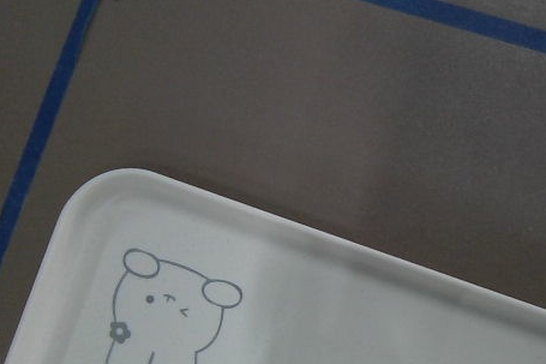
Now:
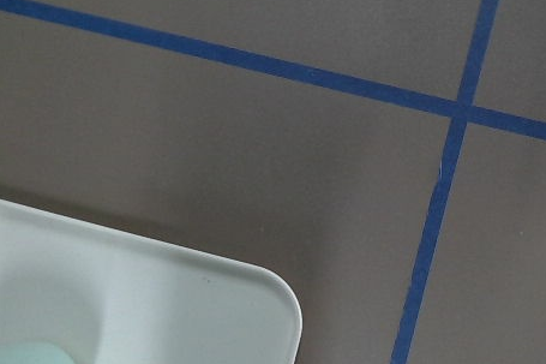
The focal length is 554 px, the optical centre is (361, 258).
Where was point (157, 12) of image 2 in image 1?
[539, 6]
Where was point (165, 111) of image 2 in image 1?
[539, 132]
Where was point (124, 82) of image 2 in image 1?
[486, 91]
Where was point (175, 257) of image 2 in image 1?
[543, 331]
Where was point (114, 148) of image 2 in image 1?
[465, 175]
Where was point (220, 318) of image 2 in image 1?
out of view
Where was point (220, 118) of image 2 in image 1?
out of view
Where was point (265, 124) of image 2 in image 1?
out of view
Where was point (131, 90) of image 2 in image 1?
[495, 102]
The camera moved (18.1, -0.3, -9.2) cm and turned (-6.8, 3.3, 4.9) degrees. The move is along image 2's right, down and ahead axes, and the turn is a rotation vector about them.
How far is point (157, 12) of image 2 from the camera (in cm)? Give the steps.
Match in image 1: (539, 6)
Lens distortion: small
With the camera's turn undone = (539, 6) rotated by (6.8, -3.3, -4.9) degrees = (489, -87)
Shift in x = 489 - 157 = 332 px
Pixels from centre = 489 - 361 = 128 px
Depth = (focal length · move right - pixels from centre · move ahead) / shift = (554 · 18.1 - 128 · (-9.2)) / 332 = (10027.4 - (-1177.6)) / 332 = 11205 / 332 = 33.8 cm
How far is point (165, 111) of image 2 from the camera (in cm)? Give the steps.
Match in image 1: (539, 132)
Lens distortion: small
With the camera's turn undone = (539, 132) rotated by (6.8, -3.3, -4.9) degrees = (496, 49)
Shift in x = 496 - 165 = 331 px
Pixels from centre = 496 - 361 = 135 px
Depth = (focal length · move right - pixels from centre · move ahead) / shift = (554 · 18.1 - 135 · (-9.2)) / 331 = (10027.4 - (-1242)) / 331 = 11269.4 / 331 = 34.0 cm
